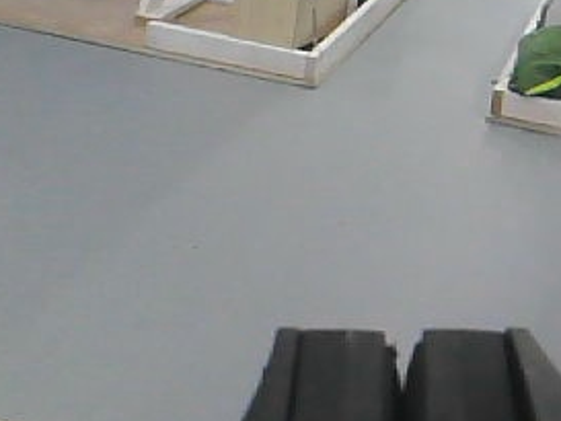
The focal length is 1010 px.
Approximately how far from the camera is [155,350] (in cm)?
178.6

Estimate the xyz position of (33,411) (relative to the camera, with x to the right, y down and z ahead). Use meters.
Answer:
(-0.370, 0.303, 1.639)

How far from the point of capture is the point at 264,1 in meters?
2.871

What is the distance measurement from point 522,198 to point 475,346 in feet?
7.543

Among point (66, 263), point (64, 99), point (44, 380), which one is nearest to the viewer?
point (44, 380)

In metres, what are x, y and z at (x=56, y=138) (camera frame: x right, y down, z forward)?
(-0.524, -0.173, 2.482)

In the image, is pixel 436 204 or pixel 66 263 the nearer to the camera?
pixel 66 263

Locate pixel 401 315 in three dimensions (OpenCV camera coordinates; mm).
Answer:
(227, 197, 1911)

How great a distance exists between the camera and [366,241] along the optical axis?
2.140m

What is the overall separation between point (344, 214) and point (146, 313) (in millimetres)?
539

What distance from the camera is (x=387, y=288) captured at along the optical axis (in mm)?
1991

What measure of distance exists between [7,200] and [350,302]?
0.778 m

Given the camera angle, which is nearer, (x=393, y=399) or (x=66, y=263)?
(x=393, y=399)

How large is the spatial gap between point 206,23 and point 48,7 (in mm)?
487

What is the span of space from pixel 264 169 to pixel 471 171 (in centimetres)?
50.6

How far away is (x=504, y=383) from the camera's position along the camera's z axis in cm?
10.0

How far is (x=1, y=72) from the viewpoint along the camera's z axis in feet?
9.213

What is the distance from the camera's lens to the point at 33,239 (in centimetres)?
208.4

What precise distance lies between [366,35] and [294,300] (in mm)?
1536

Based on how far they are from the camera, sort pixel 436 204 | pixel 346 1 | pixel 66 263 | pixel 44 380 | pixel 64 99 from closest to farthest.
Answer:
pixel 44 380, pixel 66 263, pixel 436 204, pixel 64 99, pixel 346 1

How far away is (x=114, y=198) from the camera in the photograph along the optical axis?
2.249 metres

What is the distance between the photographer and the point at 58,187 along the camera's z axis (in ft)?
7.456

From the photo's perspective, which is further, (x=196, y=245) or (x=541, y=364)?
(x=196, y=245)
